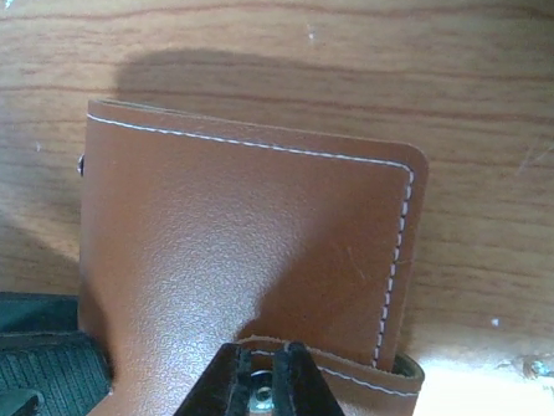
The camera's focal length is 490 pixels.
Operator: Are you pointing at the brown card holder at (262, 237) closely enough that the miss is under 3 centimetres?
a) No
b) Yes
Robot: b
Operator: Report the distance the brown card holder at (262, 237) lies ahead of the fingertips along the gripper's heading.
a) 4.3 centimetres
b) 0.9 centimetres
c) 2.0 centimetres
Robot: c
